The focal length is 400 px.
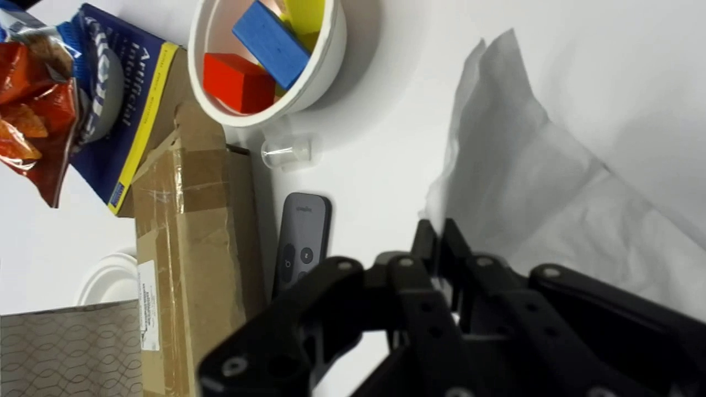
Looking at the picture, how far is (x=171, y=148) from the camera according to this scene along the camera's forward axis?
321 mm

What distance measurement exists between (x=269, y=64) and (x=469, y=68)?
16.8 centimetres

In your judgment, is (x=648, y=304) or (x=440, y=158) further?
(x=440, y=158)

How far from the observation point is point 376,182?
0.304 metres

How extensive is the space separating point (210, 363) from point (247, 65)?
270 mm

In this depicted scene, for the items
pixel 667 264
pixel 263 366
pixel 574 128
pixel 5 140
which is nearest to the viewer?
pixel 263 366

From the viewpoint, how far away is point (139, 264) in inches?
14.84

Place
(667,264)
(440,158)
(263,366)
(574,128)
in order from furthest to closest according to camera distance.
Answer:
(440,158)
(574,128)
(667,264)
(263,366)

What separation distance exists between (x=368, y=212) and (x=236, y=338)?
0.217 metres

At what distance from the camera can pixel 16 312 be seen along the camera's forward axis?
672mm

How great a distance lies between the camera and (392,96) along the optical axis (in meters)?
0.302

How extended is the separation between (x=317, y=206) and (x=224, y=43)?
0.167 meters

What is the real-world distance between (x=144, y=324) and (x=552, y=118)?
36.7cm

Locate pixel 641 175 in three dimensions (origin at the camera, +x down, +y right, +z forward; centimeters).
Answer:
(-1.3, 15.1, 21.4)

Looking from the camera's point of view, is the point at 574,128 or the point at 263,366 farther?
the point at 574,128

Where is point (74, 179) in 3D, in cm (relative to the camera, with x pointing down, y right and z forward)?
(-3.0, -40.6, 58.5)

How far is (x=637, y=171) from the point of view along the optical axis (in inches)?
8.45

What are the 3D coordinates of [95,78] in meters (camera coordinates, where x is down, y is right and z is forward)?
(-0.122, -0.261, 0.406)

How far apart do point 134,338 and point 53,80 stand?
0.892 ft

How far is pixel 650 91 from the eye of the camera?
0.214 meters

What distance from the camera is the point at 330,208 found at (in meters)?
0.323

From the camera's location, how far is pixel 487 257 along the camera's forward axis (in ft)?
0.428

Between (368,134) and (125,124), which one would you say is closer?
(368,134)
